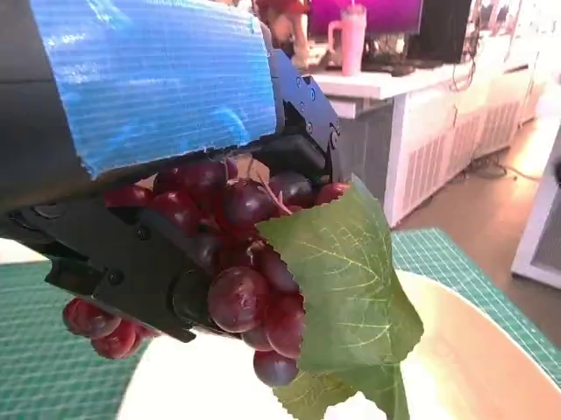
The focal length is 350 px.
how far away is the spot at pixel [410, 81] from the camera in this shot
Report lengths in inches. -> It's about 60.2 in away.
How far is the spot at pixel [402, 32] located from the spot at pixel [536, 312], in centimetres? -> The distance is about 142.8 cm.
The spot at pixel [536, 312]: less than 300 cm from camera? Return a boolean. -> true
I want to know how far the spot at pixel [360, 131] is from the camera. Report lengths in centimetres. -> 183.8 cm from the camera.
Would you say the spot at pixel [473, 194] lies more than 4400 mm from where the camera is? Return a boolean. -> false
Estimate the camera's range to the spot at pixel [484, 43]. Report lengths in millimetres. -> Approximately 2248 mm.
